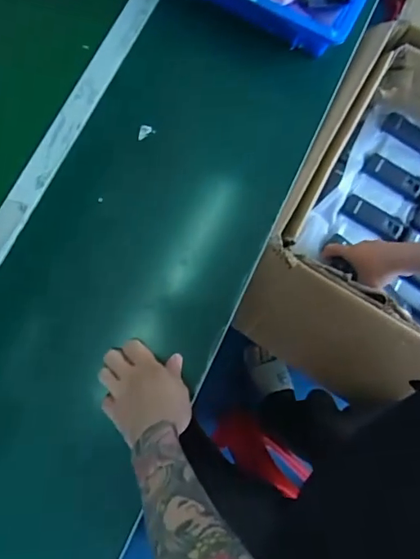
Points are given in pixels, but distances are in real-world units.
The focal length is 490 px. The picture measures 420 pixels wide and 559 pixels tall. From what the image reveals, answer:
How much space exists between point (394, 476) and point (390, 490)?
14mm

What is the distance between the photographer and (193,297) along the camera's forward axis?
1079 mm

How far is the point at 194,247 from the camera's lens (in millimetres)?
1028

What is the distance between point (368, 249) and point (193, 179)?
35.4cm

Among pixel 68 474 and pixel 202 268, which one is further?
pixel 202 268

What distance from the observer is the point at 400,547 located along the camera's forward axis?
498mm

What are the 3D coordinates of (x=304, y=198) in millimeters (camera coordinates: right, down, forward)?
(133, -117, 693)

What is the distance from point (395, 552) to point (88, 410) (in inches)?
24.96

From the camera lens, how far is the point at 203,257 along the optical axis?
1.051m

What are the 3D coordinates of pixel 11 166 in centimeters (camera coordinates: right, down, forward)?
(-31.0, -17.7, 72.4)

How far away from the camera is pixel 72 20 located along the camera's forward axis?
743mm

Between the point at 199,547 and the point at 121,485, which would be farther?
the point at 121,485

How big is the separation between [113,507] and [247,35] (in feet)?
2.790

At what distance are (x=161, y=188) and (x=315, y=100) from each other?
0.320 metres

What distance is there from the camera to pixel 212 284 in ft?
3.562

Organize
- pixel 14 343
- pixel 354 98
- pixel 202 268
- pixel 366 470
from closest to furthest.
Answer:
pixel 366 470
pixel 354 98
pixel 14 343
pixel 202 268

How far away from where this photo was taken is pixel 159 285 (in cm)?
103.6

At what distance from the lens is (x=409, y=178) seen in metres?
0.863

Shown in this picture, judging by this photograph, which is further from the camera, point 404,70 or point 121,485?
point 121,485

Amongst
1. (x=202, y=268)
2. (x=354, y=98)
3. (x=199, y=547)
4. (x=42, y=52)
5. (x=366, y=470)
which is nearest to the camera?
(x=199, y=547)

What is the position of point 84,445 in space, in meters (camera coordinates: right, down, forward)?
(-0.239, 0.304, 0.969)

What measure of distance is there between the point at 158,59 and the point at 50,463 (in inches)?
29.07

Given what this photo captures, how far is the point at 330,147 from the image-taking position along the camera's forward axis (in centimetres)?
70.0
